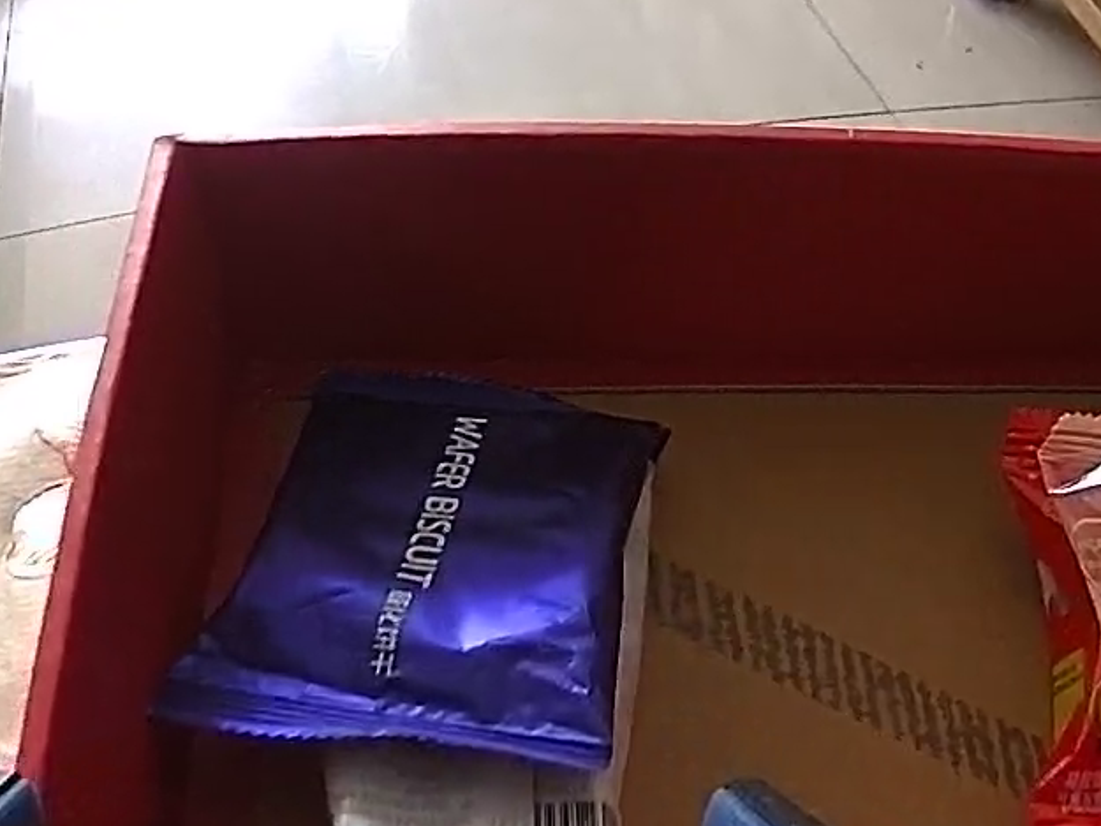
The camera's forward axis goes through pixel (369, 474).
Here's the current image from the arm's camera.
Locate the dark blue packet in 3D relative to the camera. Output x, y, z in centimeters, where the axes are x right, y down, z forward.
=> 1.1, 1.6, 23.3
